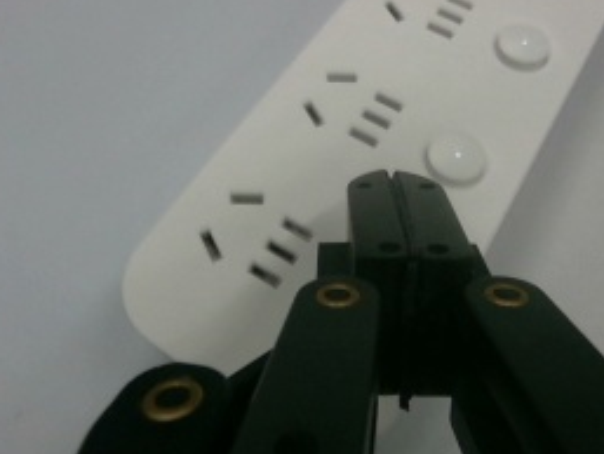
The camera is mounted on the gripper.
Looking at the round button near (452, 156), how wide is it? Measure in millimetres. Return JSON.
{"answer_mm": 15}
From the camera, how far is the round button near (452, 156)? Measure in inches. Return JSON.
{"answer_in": 5.0}
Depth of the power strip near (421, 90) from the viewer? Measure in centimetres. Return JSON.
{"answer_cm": 13.6}
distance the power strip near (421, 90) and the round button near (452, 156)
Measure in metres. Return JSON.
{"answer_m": 0.022}
